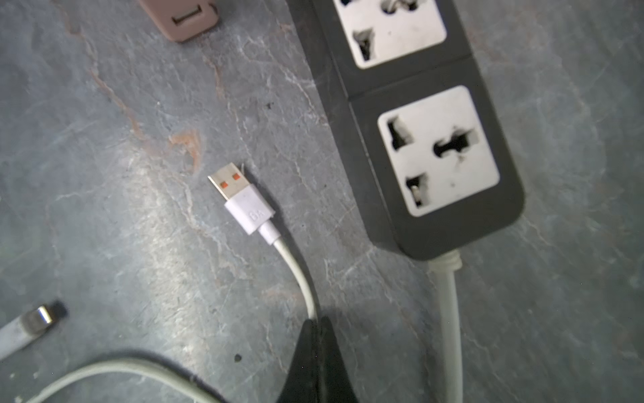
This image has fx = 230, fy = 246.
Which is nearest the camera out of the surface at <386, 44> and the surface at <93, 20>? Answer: The surface at <386, 44>.
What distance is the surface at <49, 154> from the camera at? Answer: 9.7cm.
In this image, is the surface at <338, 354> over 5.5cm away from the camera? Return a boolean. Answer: True
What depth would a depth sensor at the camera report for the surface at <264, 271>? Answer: 10.0cm.
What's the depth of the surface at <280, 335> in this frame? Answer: 9.9cm.
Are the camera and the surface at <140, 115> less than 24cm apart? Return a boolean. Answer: True
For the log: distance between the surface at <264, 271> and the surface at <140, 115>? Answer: 8.5cm.
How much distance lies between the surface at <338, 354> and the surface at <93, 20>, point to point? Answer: 16.4cm.
